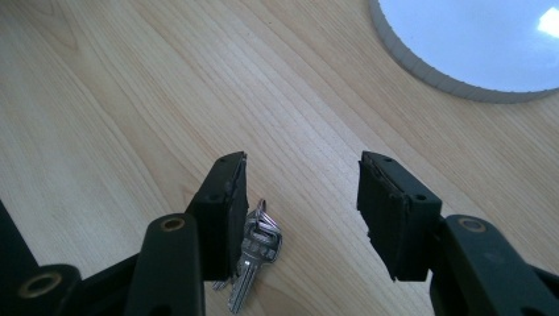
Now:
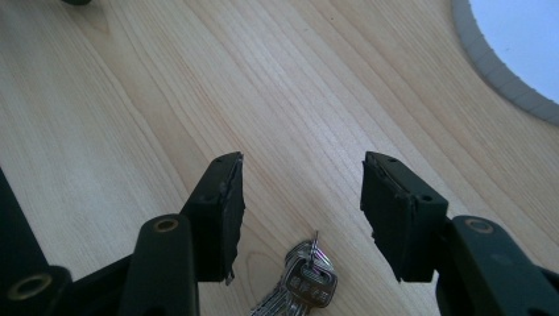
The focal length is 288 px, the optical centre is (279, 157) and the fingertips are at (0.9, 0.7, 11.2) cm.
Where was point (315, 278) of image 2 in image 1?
[264, 239]
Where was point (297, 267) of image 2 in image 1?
[247, 232]
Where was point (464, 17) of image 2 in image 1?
[377, 14]
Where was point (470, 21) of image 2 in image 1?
[381, 17]
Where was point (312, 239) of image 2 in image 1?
[257, 205]
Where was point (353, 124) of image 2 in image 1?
[292, 109]
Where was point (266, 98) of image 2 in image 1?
[217, 93]
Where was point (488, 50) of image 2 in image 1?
[396, 39]
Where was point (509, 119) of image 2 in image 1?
[421, 94]
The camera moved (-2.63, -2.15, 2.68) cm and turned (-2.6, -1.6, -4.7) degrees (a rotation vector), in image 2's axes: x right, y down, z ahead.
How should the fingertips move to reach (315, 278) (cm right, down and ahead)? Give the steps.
Same point in image 1: (264, 239)
Lens distortion: small
With the camera's turn undone = (264, 239) rotated by (2.6, 1.6, 4.7) degrees = (266, 224)
Parallax in y = 224 - 278 = -54 px
Pixels from centre = 224 - 157 = 67 px
Depth = (focal length * move down - pixels from centre * move ahead) / parallax = (288 * (-2.15) - 67 * 2.68) / (-54) = (-619.2 - 179.56) / (-54) = -798.76 / (-54) = 14.8 cm
Right of the camera = (x - centre x) * depth / focal length = (315 - 279) * 14.8 / 288 = 1.9 cm
Down from the camera = (y - centre y) * depth / focal length = (278 - 157) * 14.8 / 288 = 6.2 cm
Offset = (right, down, depth) - fingertips = (1.9, 6.2, 14.8) - (0.9, 0.7, 11.2) = (1.0, 5.5, 3.6) cm
Would closing now pinch that exact spot? no
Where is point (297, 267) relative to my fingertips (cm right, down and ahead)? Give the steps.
Same point in image 1: (247, 232)
Lens distortion: small
With the camera's turn undone = (247, 232) rotated by (2.6, 1.6, 4.7) degrees = (250, 216)
Parallax in y = 216 - 267 = -51 px
Pixels from centre = 216 - 157 = 59 px
Depth = (focal length * move down - pixels from centre * move ahead) / parallax = (288 * (-2.15) - 59 * 2.68) / (-51) = (-619.2 - 158.12) / (-51) = -777.32 / (-51) = 15.2 cm
Right of the camera = (x - centre x) * depth / focal length = (297 - 279) * 15.2 / 288 = 0.9 cm
Down from the camera = (y - centre y) * depth / focal length = (267 - 157) * 15.2 / 288 = 5.8 cm
Offset = (right, down, depth) - fingertips = (0.9, 5.8, 15.2) - (0.9, 0.7, 11.2) = (0.0, 5.1, 4.0) cm
Would closing now pinch that exact spot? no
